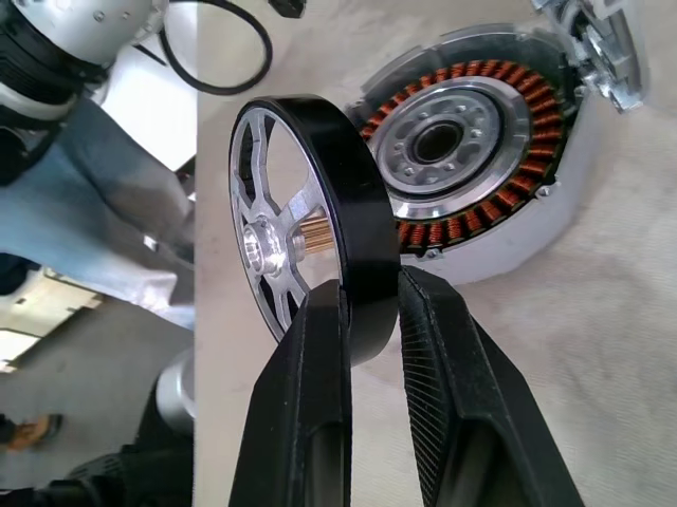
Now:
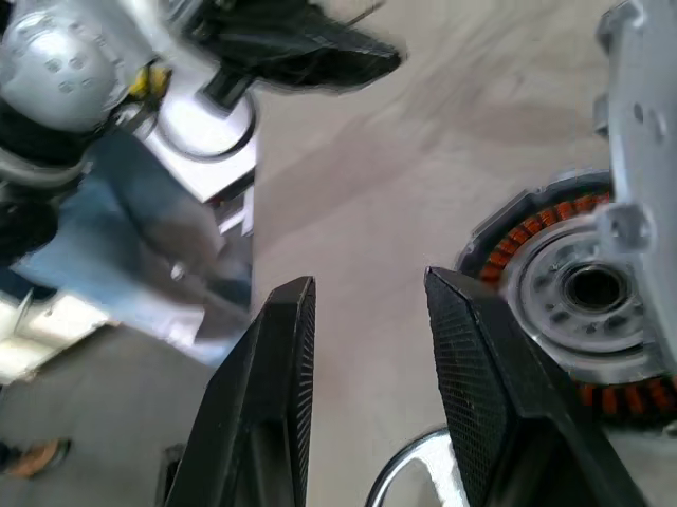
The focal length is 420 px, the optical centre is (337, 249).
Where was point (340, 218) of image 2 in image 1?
hidden
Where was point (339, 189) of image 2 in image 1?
[270, 96]
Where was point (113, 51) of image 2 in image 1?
out of view
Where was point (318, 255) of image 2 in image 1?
hidden
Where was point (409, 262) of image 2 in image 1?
hidden
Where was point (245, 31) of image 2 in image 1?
out of view
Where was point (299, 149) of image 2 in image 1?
[236, 70]
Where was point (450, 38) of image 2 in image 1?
out of view
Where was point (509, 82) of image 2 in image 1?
out of view
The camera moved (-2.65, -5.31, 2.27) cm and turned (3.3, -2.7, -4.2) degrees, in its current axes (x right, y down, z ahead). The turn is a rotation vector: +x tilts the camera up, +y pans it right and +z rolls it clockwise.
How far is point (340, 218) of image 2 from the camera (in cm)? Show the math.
In image 1: hidden, so can't triangulate
Depth by eye ≈ 26.1 cm
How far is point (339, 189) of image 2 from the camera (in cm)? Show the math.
In image 1: (270, 96)
Lens distortion: small
Without the rotation = (270, 96) rotated by (-3.3, 2.7, 4.2) degrees = (301, 120)
Disparity in y = 120 − 189 = -69 px
Pixels from centre = 120 − 249 = -129 px
Depth = (focal length × move down − pixels from centre × move ahead) / disparity = (420 × (-5.31) − (-129) × 2.27) / (-69) = (-2230.2 − (-292.83)) / (-69) = -1937.37 / (-69) = 28.1 cm
